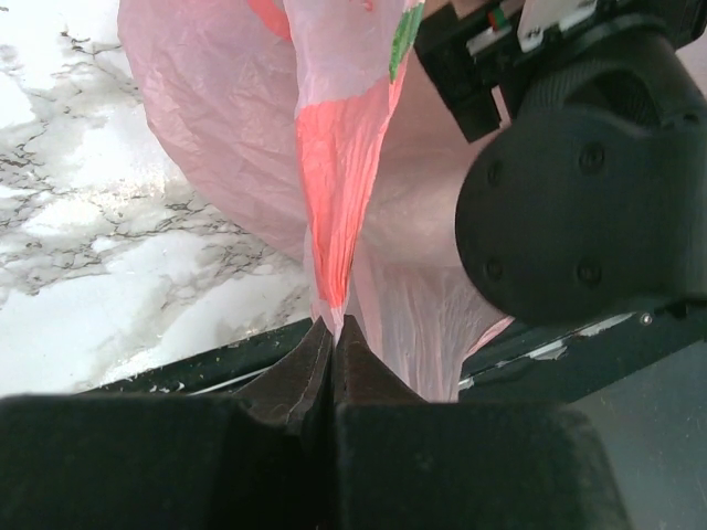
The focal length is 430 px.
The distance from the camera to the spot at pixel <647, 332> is 41.7 centimeters.
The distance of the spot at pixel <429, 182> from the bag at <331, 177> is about 21.9 centimeters.
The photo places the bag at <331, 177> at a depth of 13.6 centimeters.
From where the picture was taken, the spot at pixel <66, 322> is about 27.8 centimeters away.
